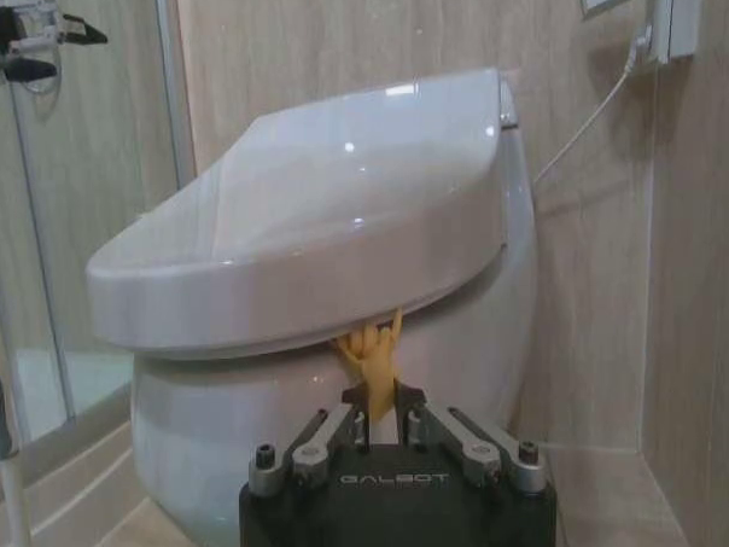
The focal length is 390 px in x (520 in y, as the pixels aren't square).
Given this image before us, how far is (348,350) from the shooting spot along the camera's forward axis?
0.664 ft

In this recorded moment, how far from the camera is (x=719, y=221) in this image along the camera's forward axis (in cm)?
46.0

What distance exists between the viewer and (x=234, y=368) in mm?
209

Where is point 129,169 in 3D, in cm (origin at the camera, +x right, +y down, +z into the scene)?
(-53.3, -17.7, 89.4)

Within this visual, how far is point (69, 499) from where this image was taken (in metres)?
0.623

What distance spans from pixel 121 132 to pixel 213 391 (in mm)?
853

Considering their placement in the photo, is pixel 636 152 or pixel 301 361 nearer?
pixel 301 361

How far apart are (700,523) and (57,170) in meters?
1.092

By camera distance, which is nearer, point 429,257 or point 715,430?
point 429,257

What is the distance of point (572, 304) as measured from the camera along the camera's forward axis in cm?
78.2

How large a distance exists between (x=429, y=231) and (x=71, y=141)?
0.839 m

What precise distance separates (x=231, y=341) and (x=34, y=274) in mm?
724

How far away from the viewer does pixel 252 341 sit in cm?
19.7

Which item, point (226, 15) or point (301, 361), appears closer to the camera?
point (301, 361)

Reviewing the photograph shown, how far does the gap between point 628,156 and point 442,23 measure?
413mm

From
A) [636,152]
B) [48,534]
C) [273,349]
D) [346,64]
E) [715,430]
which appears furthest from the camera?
[346,64]

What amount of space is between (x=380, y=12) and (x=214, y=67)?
437 millimetres

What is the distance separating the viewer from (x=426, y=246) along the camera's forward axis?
0.731 ft

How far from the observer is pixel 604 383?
30.04 inches

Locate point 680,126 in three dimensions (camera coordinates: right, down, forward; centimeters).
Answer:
(49.0, -17.1, 60.1)

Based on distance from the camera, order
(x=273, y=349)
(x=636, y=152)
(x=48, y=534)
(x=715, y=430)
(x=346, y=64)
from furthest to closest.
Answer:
(x=346, y=64) → (x=636, y=152) → (x=48, y=534) → (x=715, y=430) → (x=273, y=349)

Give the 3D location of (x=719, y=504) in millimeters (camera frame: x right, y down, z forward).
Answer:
(396, 193, 426)

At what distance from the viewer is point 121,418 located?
2.677 ft
